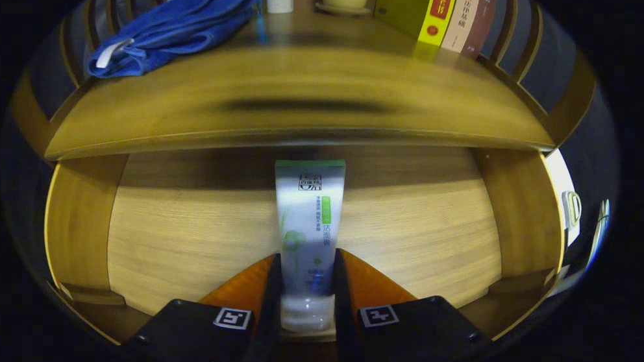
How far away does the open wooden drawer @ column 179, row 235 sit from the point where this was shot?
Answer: about 178 mm
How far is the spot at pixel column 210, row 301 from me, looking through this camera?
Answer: about 73 mm
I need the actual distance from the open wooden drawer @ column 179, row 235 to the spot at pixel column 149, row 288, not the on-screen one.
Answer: about 91 mm
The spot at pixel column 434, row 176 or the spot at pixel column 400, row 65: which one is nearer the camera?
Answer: the spot at pixel column 400, row 65
